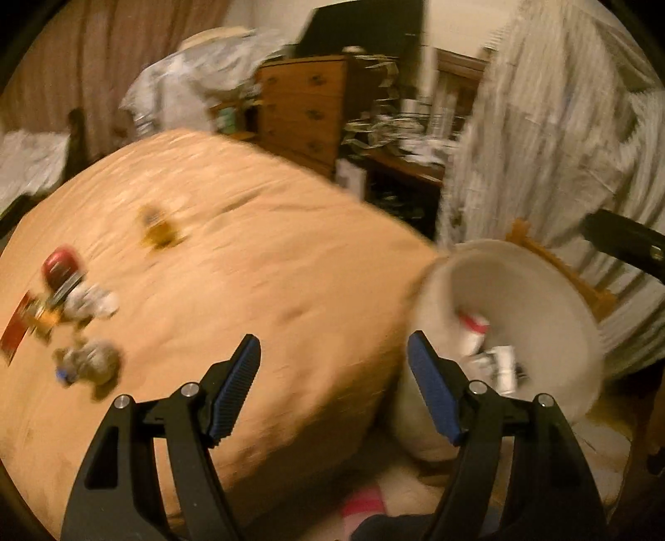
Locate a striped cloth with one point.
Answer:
[561, 146]

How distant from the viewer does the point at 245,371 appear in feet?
0.305

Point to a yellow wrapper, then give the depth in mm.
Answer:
[156,231], 286 mm

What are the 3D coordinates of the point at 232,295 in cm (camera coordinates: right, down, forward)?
(-10.5, 2.0, 23.9)

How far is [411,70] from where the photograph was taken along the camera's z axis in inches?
39.12

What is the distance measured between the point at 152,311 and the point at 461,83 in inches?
52.29

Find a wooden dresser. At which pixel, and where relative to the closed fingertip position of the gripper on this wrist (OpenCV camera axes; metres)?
[308, 104], offset (-0.154, -0.939, 0.999)

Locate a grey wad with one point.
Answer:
(87, 364)

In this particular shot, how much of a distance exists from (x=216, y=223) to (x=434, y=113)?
111.8 centimetres

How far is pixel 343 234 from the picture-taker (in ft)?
1.019

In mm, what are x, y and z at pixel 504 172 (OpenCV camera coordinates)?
(487, -301, 584)

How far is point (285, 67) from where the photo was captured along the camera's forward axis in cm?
108.9

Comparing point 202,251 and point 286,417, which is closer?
point 286,417

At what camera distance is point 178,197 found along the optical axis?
1.272ft

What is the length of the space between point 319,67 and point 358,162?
1.820 feet

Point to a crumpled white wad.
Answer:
[94,302]

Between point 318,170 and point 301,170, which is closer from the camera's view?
point 301,170

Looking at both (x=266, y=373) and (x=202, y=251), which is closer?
(x=266, y=373)

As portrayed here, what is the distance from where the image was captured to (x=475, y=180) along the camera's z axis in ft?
2.180

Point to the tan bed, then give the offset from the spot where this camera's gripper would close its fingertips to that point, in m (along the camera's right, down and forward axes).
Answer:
[249,258], offset (-0.098, -0.054, 0.146)

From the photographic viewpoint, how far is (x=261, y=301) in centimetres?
23.7

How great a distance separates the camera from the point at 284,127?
1.356 m

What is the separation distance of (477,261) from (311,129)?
1243 mm
